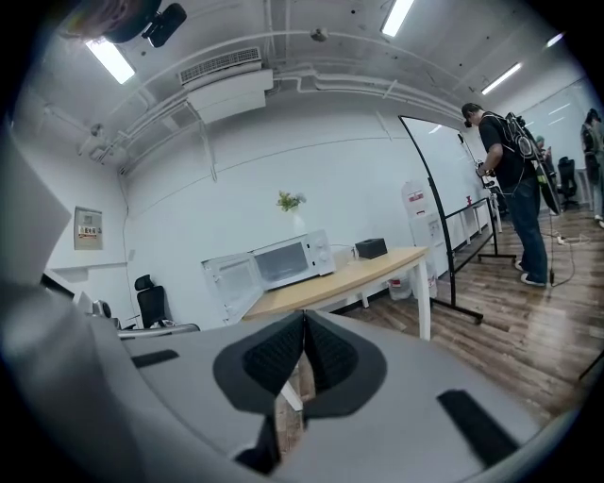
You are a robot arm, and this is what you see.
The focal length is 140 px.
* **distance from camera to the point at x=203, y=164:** 1.53 m.
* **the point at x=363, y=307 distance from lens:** 1.60 m.
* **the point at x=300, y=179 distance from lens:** 1.64 m.
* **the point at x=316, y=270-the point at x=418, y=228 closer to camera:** The point at x=316, y=270.
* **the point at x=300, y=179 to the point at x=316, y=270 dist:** 1.25 m.
